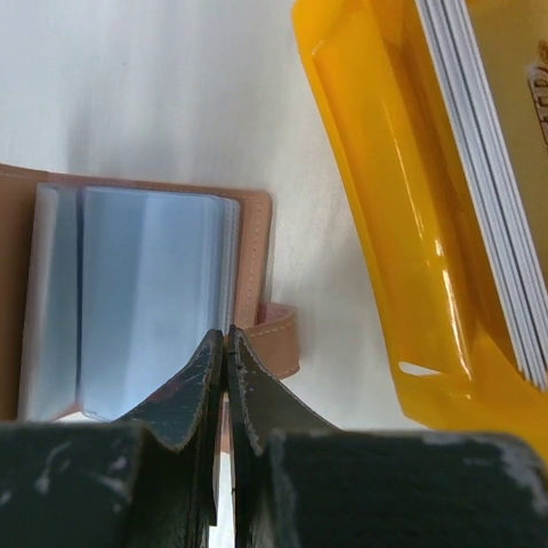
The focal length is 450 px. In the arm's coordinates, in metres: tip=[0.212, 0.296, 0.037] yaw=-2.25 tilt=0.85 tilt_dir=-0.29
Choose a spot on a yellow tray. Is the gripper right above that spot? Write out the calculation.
Yellow tray: at (364, 51)
Going straight down, the gripper lands at: (250, 326)
Error right in the picture ≈ 0.045 m
Error up in the picture ≈ 0.078 m
Picture right, in the arm's axes = (cos(yaw), sin(yaw)) = (cos(-2.25), sin(-2.25)) = (-0.628, -0.778)
Picture up, in the arm's axes = (-sin(yaw), cos(yaw)) = (0.778, -0.628)
Move = error right × picture right + error up × picture up = 0.045 × (-0.628, -0.778) + 0.078 × (0.778, -0.628) = (0.032, -0.084) m
Goal = tip + move = (0.212, 0.296) + (0.032, -0.084) = (0.244, 0.212) m
Distance to move = √(0.032² + (-0.084)²) = 0.090 m
Lined up (within 0.02 m)? 0.090 ≥ 0.02, so no
